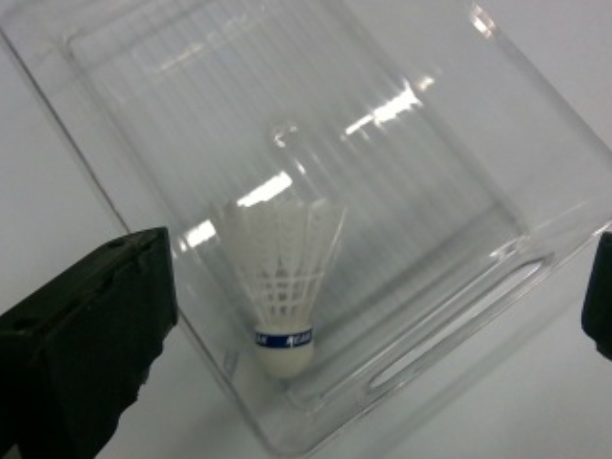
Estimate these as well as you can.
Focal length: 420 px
A string stretched from the white shuttlecock at x=284, y=287 to the surface at x=534, y=339 would measure 128mm.
The straight-line distance between the surface at x=178, y=100 and the surface at x=469, y=67 is 168mm.
The Euclidean distance from the surface at x=266, y=306 to the surface at x=136, y=73 measures 153mm.
In camera coordinates, the white shuttlecock at x=284, y=287 has a depth of 201mm.
The estimated distance from the surface at x=393, y=150 to the surface at x=169, y=373 is 162mm.
Looking at the surface at x=469, y=67 and the surface at x=266, y=306, the one further back is the surface at x=469, y=67.
When the surface at x=178, y=100 and the surface at x=534, y=339 are compared by distance to the camera, the closer is the surface at x=534, y=339.
The surface at x=169, y=373 sits 207mm from the camera.
